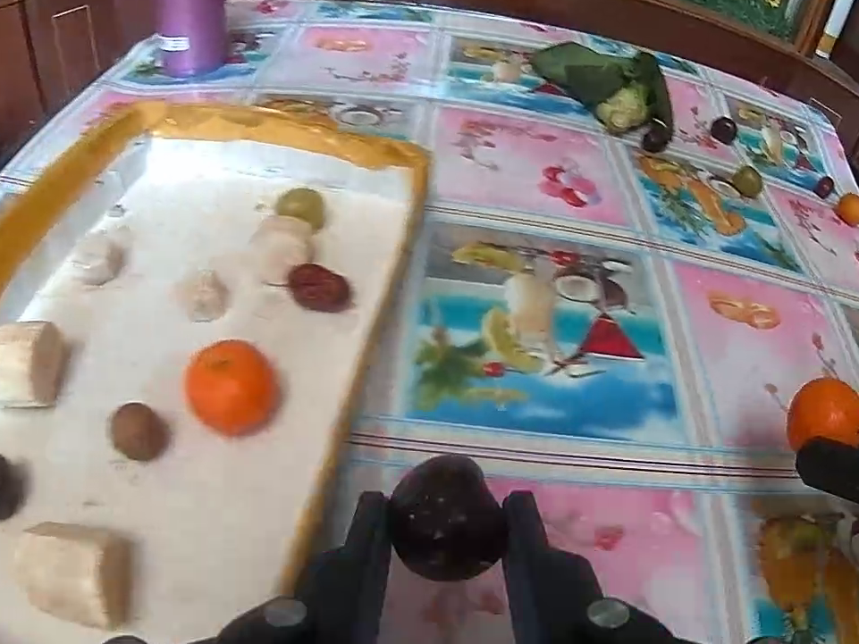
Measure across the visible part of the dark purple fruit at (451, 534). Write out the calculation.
Physical size ≈ 2.7 cm
Edge pixels: (414, 467), (474, 576)
Size in the image = √((474 - 414)² + (576 - 467)²) = 124 px
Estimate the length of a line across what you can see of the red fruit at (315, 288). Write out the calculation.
Physical size ≈ 3.1 cm
Edge pixels: (289, 275), (350, 306)
Size in the image = √((350 - 289)² + (306 - 275)²) = 68 px
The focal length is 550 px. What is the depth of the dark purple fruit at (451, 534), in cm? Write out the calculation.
Depth = focal length × physical size / size in the image = 550 × 2.7 / 124 = 12.0 cm
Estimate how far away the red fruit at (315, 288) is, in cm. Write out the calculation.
Depth = focal length × physical size / size in the image = 550 × 3.1 / 68 = 25.1 cm
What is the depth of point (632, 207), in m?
0.34
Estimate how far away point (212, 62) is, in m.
0.40
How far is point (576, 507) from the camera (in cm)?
20.2
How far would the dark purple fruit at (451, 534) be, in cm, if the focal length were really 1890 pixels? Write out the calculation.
Depth = focal length × physical size / size in the image = 1890 × 2.7 / 124 = 41.2 cm
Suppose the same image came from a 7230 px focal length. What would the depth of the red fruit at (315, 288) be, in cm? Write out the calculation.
Depth = focal length × physical size / size in the image = 7230 × 3.1 / 68 = 329.6 cm
